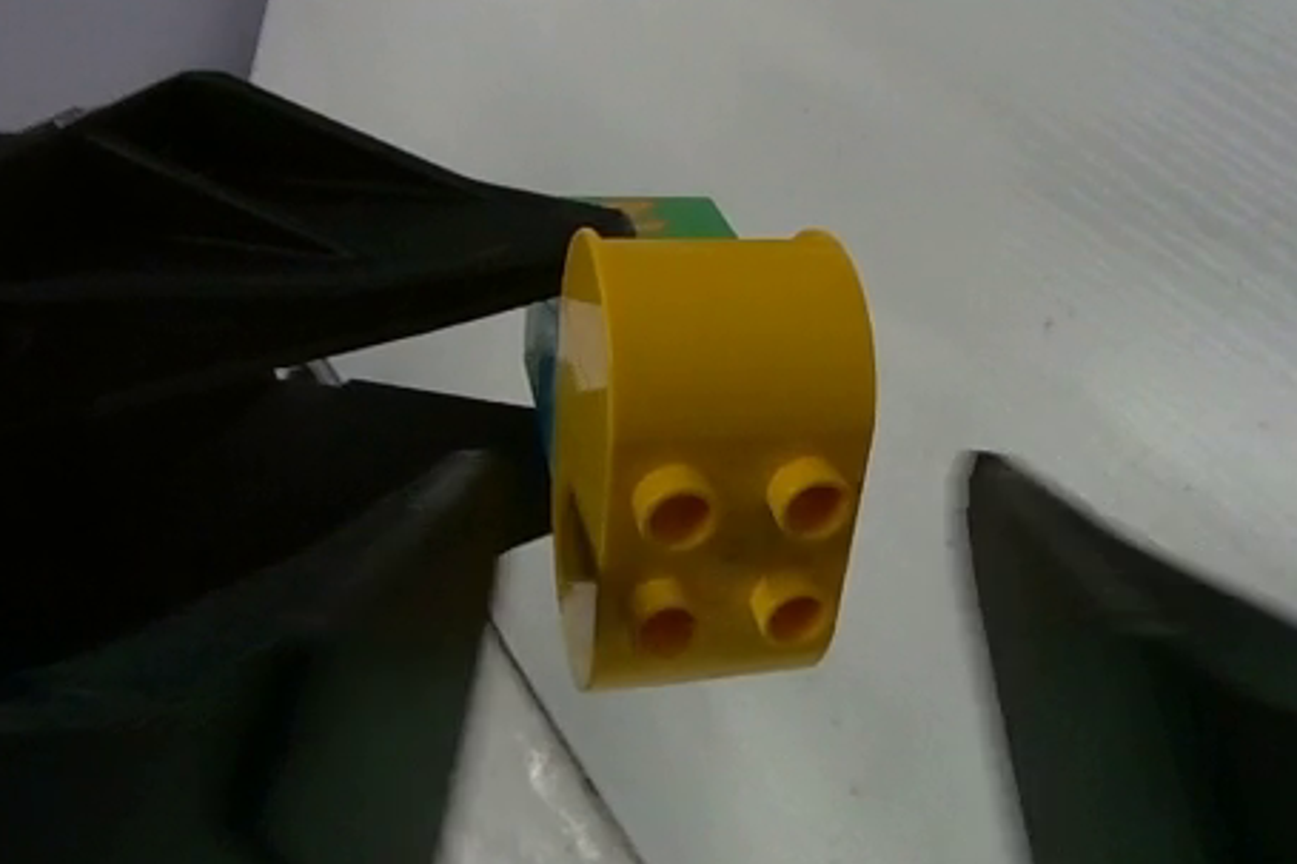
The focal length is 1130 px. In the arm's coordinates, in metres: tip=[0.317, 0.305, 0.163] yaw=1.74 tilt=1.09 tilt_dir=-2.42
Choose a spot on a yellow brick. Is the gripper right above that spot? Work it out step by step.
Yellow brick: pixel (711, 466)
Where the gripper would land: (728, 474)
Error right in the picture ≈ 0.018 m
Error up in the picture ≈ 0.004 m
Picture right, in the arm's axes = (cos(yaw), sin(yaw)) = (cos(1.74), sin(1.74)) = (-0.168, 0.986)
Picture up, in the arm's axes = (-sin(yaw), cos(yaw)) = (-0.986, -0.168)
Move = error right * picture right + error up * picture up = 0.018 * (-0.168, 0.986) + 0.004 * (-0.986, -0.168) = (-0.007, 0.017) m
Target = tip + move = (0.317, 0.305) + (-0.007, 0.017) = (0.310, 0.322) m
Distance to move = sqrt((-0.007)^2 + 0.017^2) = 0.018 m
Lined up (within 0.02 m)? 0.018 < 0.02, so yes
